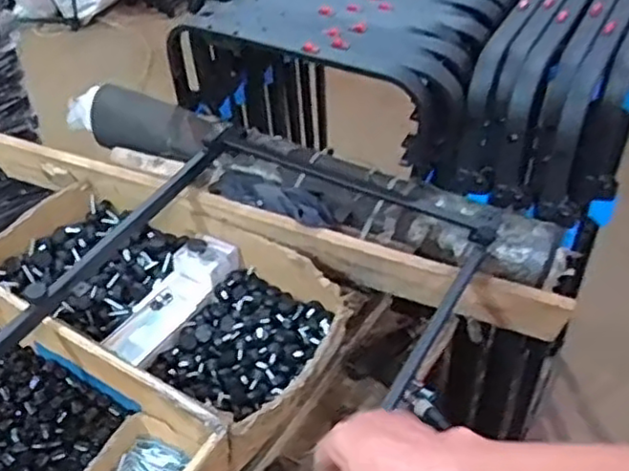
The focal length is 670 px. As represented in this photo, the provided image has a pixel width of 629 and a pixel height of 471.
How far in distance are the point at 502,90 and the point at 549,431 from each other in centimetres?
117.2

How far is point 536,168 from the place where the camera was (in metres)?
1.161

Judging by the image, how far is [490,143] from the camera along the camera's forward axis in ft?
3.839

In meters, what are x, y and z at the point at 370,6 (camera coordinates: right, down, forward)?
(0.083, -0.391, 1.283)

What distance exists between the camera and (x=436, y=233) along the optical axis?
3.711 feet

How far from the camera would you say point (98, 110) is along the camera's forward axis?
1.375 m

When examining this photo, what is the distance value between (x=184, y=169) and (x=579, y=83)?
2.099ft

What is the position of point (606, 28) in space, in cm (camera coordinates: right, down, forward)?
(44.9, -31.7, 122.9)

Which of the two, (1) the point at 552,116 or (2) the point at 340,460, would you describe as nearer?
(2) the point at 340,460

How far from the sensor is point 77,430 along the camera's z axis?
0.924 meters

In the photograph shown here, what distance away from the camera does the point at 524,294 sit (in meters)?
1.031

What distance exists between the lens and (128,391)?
0.897m

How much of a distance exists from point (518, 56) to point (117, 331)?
30.12 inches

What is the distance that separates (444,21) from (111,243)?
0.677m

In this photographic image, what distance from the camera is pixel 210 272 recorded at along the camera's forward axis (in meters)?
1.119

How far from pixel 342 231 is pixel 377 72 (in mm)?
249

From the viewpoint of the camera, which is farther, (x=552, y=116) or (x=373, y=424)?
(x=552, y=116)

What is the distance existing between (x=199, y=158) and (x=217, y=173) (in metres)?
0.053

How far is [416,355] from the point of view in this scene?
1.066 m

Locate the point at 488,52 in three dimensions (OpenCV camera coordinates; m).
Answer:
(0.265, -0.282, 1.196)
